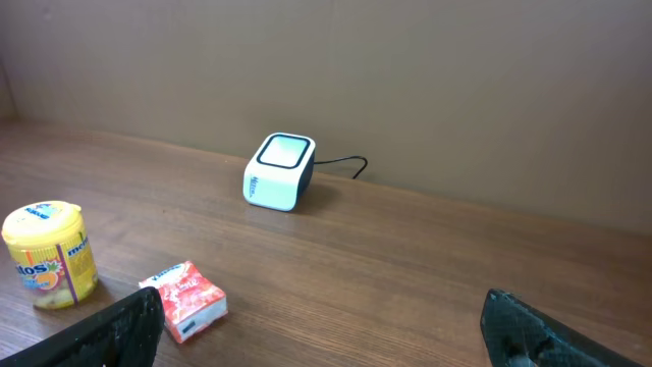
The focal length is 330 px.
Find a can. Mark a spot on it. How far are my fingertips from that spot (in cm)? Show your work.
Where the fingertips would meet: pixel (322, 303), depth ≈ 9.5 cm
Can: pixel (44, 229), depth ≈ 29.0 cm
Forward = object depth − fingertip depth = 29.0 − 9.5 = 19.5 cm
Right of the fingertips ≈ -24.7 cm
Down from the fingertips ≈ 0.7 cm
Straight-line distance = √(forward² + right² + down²) = √(19.5² + (-24.7)² + 0.7²) = 31.5 cm
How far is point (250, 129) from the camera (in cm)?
68.9
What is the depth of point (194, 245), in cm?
42.1
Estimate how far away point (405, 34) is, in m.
0.535
